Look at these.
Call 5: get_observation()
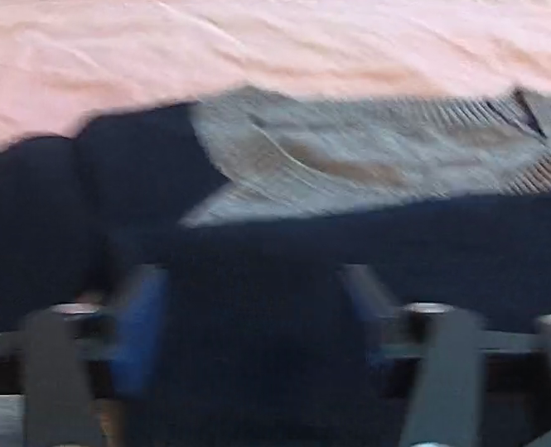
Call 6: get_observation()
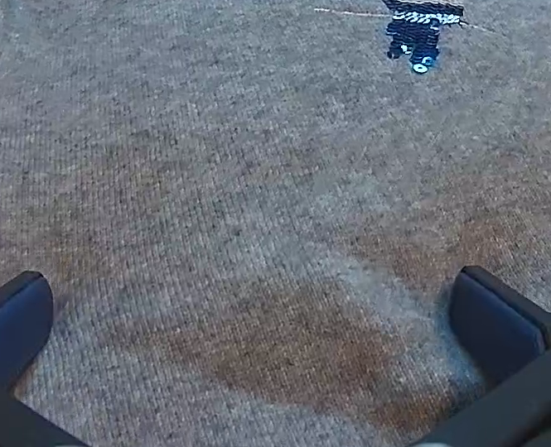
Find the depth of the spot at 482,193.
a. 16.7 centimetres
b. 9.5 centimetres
a. 16.7 centimetres
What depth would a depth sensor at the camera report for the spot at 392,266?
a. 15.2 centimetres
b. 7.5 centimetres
a. 15.2 centimetres
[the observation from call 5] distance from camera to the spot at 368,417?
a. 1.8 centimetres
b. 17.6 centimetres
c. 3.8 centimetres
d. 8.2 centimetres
b. 17.6 centimetres
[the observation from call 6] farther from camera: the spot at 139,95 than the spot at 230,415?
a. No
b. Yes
b. Yes
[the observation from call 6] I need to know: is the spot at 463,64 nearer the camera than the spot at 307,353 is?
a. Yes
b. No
b. No
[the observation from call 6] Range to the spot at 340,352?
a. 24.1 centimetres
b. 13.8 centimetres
b. 13.8 centimetres
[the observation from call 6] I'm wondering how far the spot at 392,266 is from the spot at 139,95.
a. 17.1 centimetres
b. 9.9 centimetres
b. 9.9 centimetres
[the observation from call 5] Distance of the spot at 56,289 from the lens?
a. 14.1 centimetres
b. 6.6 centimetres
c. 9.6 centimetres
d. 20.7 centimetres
d. 20.7 centimetres
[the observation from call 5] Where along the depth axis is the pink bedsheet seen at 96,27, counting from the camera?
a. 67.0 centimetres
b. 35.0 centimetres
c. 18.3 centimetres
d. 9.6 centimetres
b. 35.0 centimetres
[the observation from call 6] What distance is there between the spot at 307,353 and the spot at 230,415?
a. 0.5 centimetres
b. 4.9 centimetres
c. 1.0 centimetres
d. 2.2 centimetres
d. 2.2 centimetres
